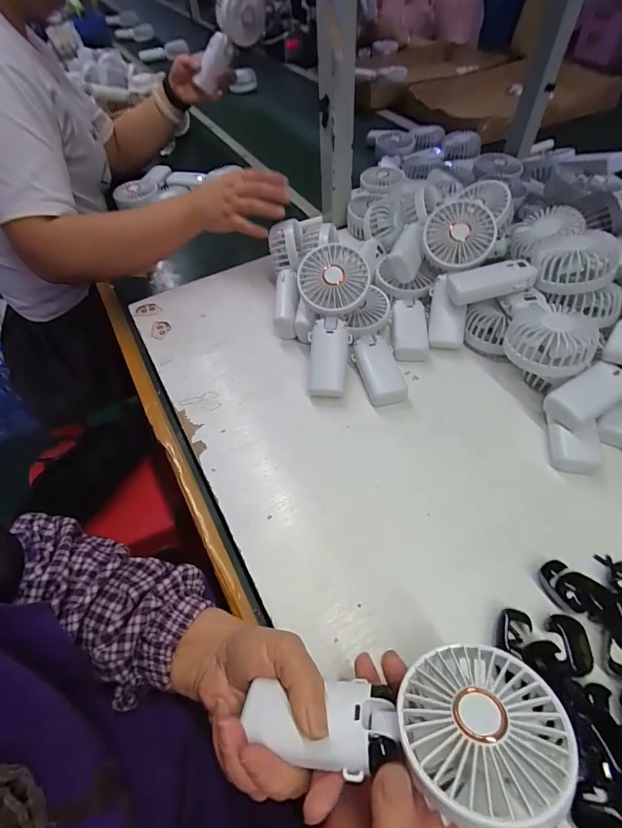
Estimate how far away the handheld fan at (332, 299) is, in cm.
48.5
